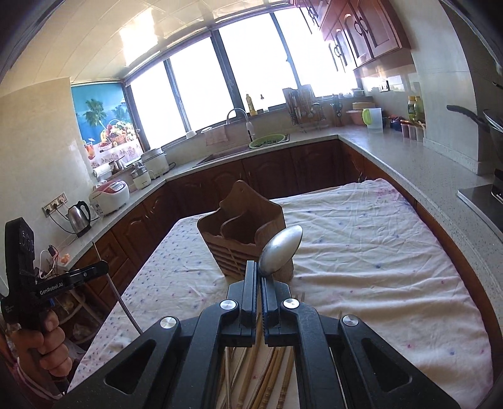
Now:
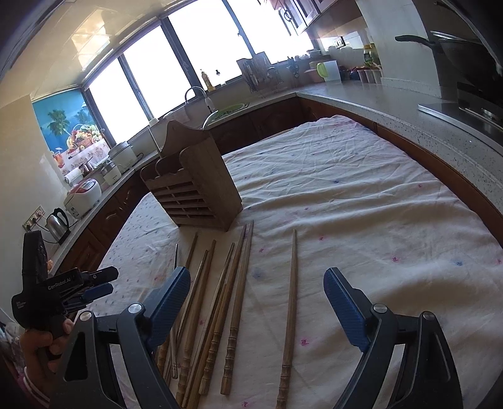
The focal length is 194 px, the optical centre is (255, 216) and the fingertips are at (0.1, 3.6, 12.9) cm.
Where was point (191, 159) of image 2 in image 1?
[266, 237]
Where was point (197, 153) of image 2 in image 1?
[271, 229]
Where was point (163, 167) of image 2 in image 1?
[228, 230]
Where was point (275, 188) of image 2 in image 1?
[324, 261]
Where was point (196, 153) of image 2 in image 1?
[268, 230]
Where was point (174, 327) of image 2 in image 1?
[229, 373]
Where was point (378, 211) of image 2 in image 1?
[407, 305]
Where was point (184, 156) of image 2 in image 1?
[259, 235]
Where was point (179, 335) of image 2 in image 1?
[232, 385]
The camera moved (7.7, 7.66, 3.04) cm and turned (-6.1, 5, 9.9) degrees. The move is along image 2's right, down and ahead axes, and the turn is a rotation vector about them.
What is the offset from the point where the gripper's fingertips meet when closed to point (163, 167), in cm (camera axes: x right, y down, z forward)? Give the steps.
Same point in image 1: (228, 230)
Lens distortion: too large to triangulate
Depth by eye ≈ 27.3 cm
Right of the camera ≈ -14.5 cm
Down from the camera ≈ -7.6 cm
From the fingertips = (right, down, depth) − fingertips = (-14.5, -7.6, 27.3) − (0.1, 3.6, 12.9) = (-14.6, -11.2, 14.4) cm
Between the fingers? no
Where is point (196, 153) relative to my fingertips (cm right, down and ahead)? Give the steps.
Same point in image 1: (268, 230)
Lens distortion: too large to triangulate
Depth by eye ≈ 24.3 cm
Right of the camera ≈ -8.0 cm
Down from the camera ≈ -8.4 cm
From the fingertips = (right, down, depth) − fingertips = (-8.0, -8.4, 24.3) − (0.1, 3.6, 12.9) = (-8.1, -12.0, 11.4) cm
Between the fingers? no
